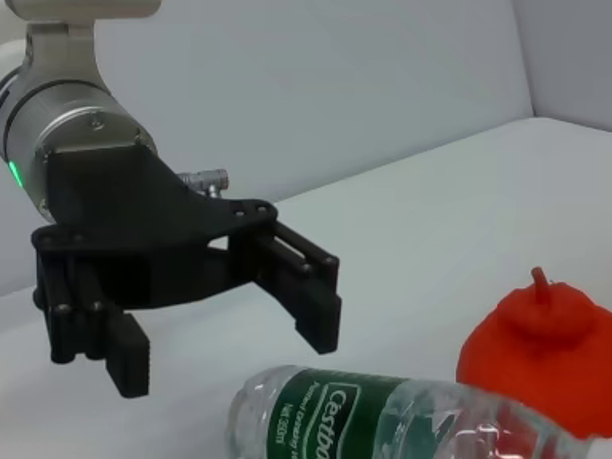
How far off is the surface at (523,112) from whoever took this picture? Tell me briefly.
The surface at (523,112) sits 96.9cm from the camera.
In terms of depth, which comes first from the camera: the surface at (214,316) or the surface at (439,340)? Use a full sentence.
Looking at the surface at (214,316) and the surface at (439,340), what sits nearer the lens is the surface at (439,340).
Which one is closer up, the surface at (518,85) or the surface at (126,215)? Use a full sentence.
Measured from the camera, the closer of the surface at (518,85) and the surface at (126,215) is the surface at (126,215).
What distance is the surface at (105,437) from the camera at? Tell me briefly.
Measured from the camera, the surface at (105,437) is 56.3cm away.
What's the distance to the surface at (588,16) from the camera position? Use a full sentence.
The camera sees the surface at (588,16) at a depth of 81.9cm.
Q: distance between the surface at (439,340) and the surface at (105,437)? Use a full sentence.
distance from the surface at (439,340) to the surface at (105,437) is roughly 20.0cm
